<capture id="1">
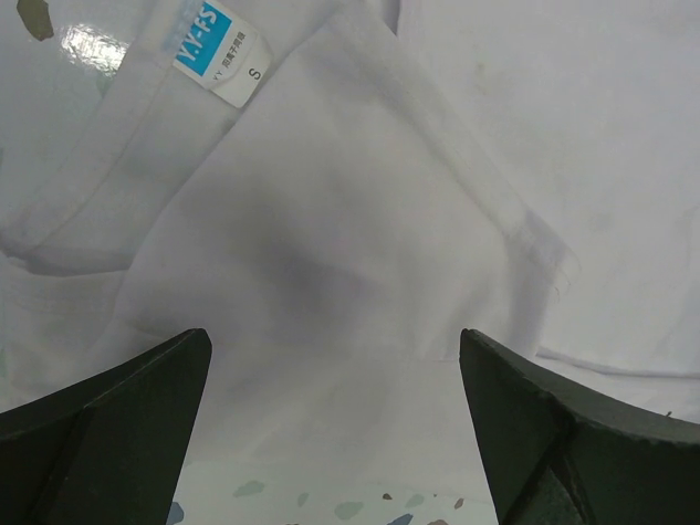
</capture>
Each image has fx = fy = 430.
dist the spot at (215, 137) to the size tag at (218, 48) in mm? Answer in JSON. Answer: {"answer_mm": 30}
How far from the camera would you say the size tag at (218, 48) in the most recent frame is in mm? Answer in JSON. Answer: {"answer_mm": 148}
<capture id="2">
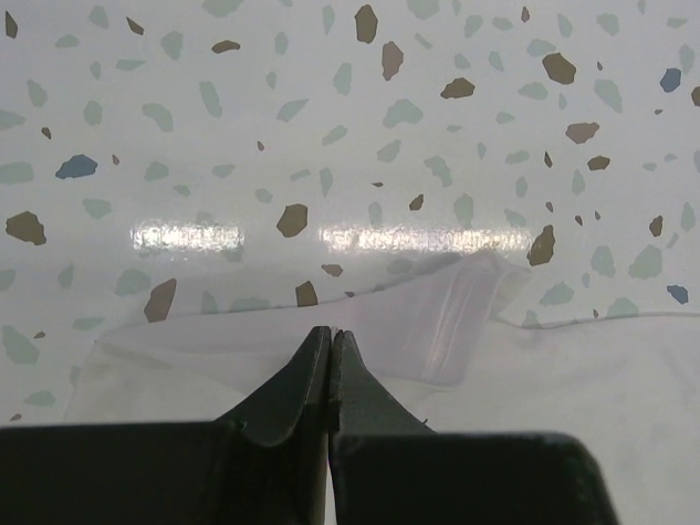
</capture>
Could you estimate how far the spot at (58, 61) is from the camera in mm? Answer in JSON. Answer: {"answer_mm": 215}
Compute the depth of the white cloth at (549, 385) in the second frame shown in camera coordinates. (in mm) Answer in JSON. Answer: {"answer_mm": 242}
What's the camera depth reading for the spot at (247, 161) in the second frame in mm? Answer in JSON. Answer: {"answer_mm": 224}
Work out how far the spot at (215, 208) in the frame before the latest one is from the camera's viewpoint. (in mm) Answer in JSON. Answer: {"answer_mm": 162}
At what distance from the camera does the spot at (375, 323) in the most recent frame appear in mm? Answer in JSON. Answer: {"answer_mm": 230}
